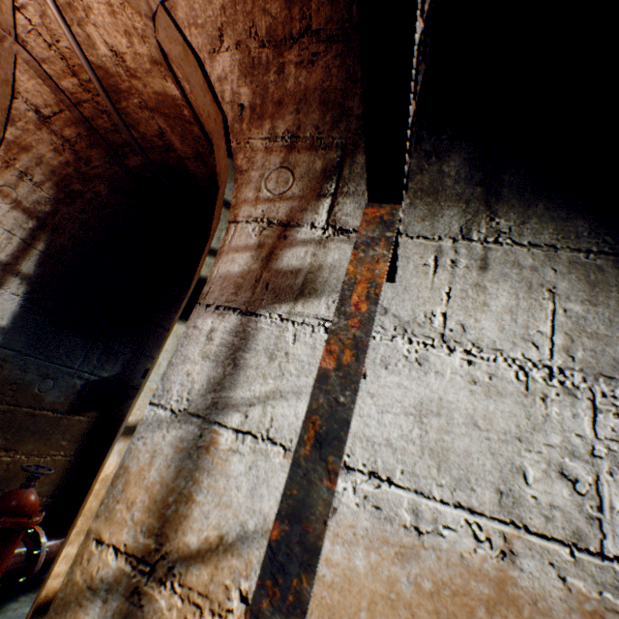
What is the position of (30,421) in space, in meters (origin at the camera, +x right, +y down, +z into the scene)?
(-2.07, 0.83, 2.29)

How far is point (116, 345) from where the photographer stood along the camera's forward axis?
9.42ft

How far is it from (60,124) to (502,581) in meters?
2.78

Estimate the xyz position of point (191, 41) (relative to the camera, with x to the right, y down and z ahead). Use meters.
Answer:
(-0.46, -1.04, 1.20)

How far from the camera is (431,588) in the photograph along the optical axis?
23.5 inches

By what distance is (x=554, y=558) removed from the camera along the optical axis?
58cm

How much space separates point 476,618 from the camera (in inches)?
22.3

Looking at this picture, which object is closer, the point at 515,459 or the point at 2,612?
the point at 515,459

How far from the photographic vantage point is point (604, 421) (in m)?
0.66

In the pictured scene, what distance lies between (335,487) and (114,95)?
2302 mm

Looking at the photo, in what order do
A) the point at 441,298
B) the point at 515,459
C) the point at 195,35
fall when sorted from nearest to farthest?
the point at 515,459 → the point at 441,298 → the point at 195,35

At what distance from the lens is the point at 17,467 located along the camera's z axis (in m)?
2.27

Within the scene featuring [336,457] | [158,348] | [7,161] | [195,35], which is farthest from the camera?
[158,348]

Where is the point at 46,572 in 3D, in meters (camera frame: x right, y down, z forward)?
(-2.16, 2.16, 2.54)

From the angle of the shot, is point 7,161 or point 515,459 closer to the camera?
point 515,459

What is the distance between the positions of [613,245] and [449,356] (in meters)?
0.51

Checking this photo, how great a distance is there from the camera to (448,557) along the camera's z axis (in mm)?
612

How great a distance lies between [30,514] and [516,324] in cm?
321

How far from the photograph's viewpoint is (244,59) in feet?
3.78

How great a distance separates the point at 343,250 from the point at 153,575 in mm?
954

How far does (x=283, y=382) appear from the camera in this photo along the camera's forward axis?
838 mm

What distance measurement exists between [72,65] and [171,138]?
1.79 feet

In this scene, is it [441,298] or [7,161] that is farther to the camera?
[7,161]
